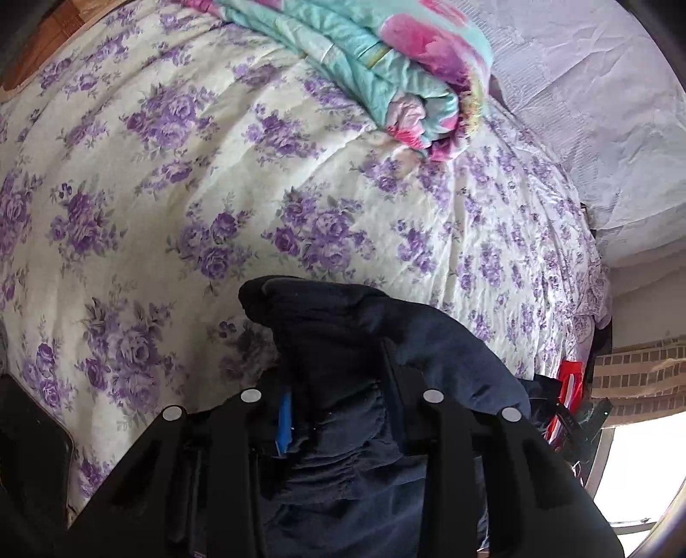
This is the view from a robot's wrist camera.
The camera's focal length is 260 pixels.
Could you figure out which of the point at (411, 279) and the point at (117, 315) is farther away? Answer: point at (411, 279)
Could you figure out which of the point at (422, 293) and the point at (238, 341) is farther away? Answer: point at (422, 293)
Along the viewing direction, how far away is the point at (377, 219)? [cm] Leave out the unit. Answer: 21.4
